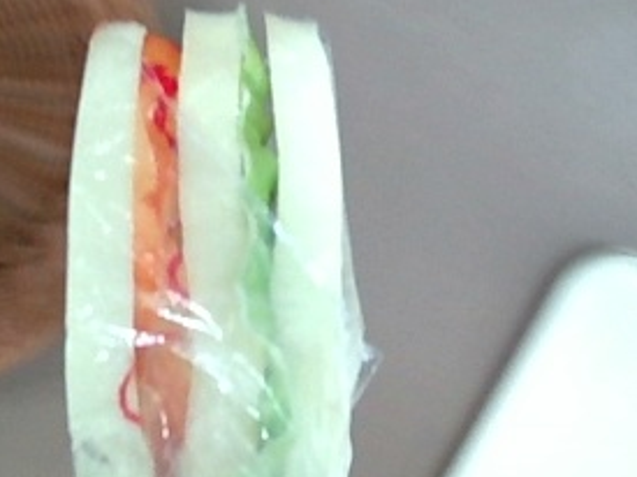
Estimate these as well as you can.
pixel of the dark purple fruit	No dark purple fruit in this image
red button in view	No
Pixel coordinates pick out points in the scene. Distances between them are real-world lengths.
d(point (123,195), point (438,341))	14.0 inches
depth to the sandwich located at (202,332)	5.3 inches
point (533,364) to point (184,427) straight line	14.8 inches
